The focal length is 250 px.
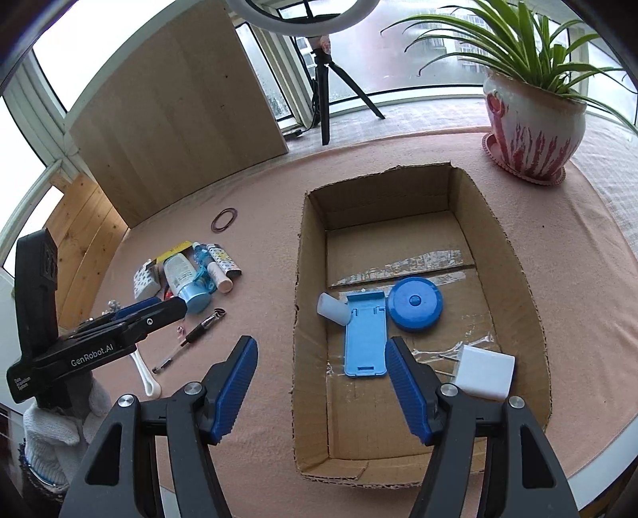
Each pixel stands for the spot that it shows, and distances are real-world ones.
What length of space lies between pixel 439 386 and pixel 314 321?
0.136 metres

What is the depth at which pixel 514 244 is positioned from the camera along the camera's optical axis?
0.671ft

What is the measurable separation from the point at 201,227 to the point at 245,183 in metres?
0.115

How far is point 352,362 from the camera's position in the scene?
0.193 metres

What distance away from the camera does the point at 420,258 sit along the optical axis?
0.755ft

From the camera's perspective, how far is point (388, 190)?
240mm

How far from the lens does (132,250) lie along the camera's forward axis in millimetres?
491

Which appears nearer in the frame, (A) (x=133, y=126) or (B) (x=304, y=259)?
(B) (x=304, y=259)

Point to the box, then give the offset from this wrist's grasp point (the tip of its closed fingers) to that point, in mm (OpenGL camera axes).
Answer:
[510, 257], offset (143, 51, -15)

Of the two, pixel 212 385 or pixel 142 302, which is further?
pixel 142 302

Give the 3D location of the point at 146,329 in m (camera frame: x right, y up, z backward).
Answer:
(-0.138, -0.042, -0.156)

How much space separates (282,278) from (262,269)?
0.117ft

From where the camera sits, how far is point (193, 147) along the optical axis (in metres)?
0.427

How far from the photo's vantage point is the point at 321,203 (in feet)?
0.844

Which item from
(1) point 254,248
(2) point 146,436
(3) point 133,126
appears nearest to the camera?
(2) point 146,436

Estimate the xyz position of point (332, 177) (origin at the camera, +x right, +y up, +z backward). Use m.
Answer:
(0.019, 0.149, -0.351)

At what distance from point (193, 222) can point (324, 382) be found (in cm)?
39.7

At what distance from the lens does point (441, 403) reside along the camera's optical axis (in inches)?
2.63
